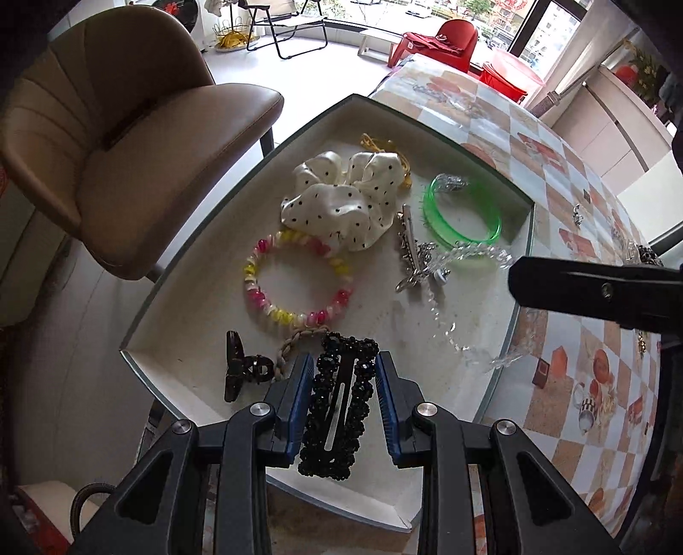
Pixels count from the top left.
<question>Has pixel x=142, y=197 got more than 60 cm of space between it and the camera? Yes or no?</question>
<answer>No</answer>
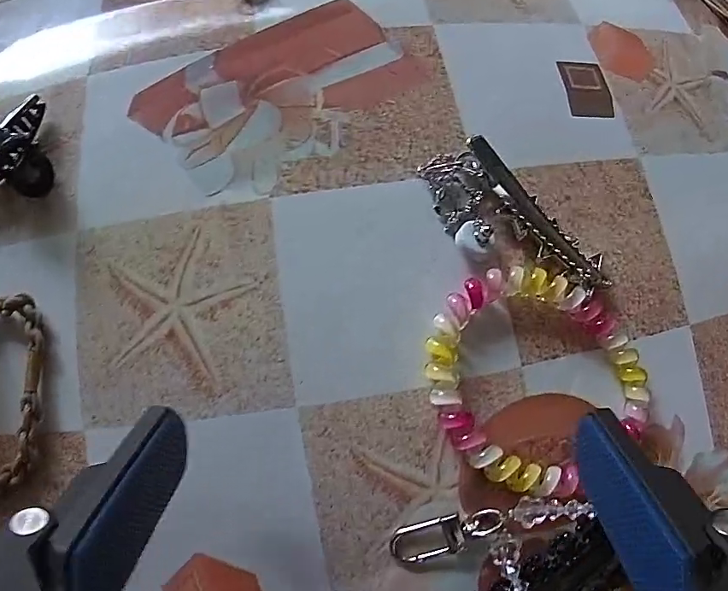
<question>Has pixel x=586, y=357 got more than 30 cm of space between it and the camera? Yes or no?</question>
<answer>No</answer>
